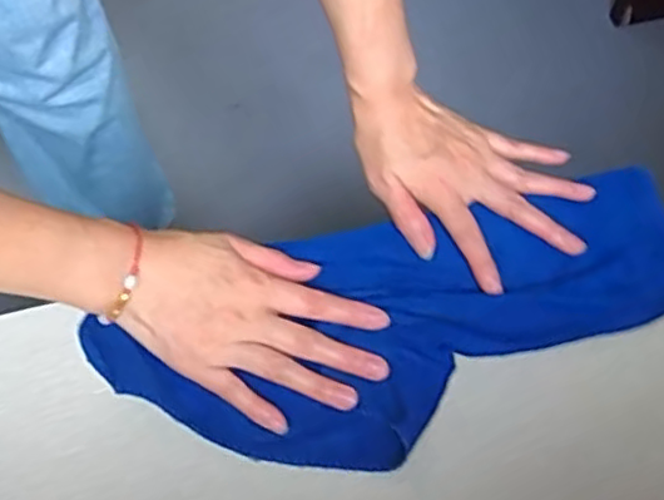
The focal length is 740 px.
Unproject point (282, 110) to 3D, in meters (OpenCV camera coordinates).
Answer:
(-0.087, -0.245, 1.304)

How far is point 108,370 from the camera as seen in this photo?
470 millimetres

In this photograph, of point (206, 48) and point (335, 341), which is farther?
point (206, 48)

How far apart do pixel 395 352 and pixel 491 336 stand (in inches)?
2.49

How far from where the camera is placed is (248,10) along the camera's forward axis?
52.03 inches

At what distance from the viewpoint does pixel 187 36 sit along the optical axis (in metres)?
1.305

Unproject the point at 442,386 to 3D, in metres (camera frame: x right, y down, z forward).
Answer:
(0.069, 0.085, 0.465)

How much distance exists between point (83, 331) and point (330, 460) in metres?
0.177

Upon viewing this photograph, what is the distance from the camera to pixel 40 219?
0.413m

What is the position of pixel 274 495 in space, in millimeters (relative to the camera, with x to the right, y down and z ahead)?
(-33, 143, 439)

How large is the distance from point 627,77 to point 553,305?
117.6 centimetres

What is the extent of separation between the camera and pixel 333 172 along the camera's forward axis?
1.281 meters

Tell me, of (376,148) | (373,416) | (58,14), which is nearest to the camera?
(373,416)

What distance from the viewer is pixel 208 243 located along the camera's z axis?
0.472 metres

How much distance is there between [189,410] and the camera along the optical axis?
0.454 m

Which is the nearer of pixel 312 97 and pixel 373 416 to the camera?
pixel 373 416

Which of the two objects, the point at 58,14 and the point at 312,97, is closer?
the point at 58,14

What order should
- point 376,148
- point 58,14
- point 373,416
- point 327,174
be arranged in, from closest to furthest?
1. point 373,416
2. point 376,148
3. point 58,14
4. point 327,174

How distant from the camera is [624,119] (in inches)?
60.36

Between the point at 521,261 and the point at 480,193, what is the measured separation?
56 millimetres

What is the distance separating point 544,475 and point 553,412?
0.038 m

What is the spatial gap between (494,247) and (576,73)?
46.11 inches

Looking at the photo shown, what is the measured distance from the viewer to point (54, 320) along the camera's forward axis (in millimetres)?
486
